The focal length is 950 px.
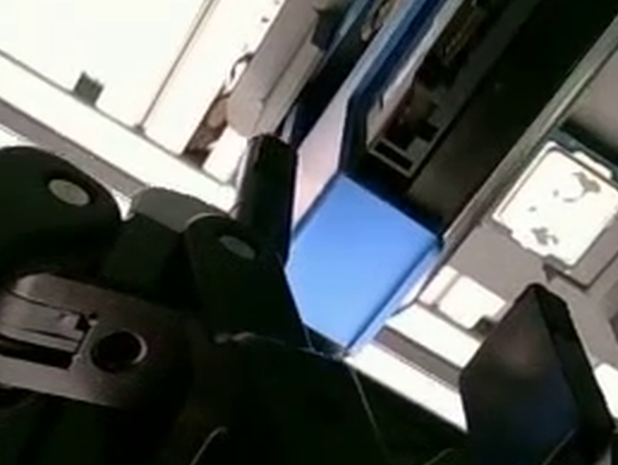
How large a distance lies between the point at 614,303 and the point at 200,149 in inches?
5.88

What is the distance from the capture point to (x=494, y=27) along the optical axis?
143mm

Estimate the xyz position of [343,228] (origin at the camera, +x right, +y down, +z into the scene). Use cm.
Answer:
(0.6, 0.0, 15.3)

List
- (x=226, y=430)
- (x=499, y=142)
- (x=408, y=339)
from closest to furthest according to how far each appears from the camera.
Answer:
(x=226, y=430) → (x=499, y=142) → (x=408, y=339)

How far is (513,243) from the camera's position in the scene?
1.023 feet

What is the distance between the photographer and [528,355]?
0.466ft

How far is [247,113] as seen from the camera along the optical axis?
306mm

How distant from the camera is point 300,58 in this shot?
276mm

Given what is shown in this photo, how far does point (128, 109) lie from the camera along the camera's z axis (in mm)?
316

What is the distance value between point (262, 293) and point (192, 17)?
0.688 ft

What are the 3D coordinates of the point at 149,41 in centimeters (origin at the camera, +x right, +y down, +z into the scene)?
(-5.0, -5.9, 30.7)

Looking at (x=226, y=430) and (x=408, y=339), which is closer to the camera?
(x=226, y=430)

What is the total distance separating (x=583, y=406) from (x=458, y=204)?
0.042m

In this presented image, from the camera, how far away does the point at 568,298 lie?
0.312 meters

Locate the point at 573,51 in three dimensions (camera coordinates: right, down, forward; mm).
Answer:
(39, -27, 143)

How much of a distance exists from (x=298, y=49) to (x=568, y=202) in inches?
3.79

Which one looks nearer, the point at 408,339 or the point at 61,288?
the point at 61,288

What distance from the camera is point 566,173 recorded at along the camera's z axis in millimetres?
294

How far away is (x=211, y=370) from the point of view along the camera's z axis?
3.86 inches

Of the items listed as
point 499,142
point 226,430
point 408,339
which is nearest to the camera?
point 226,430

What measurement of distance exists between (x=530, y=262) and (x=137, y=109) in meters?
0.139
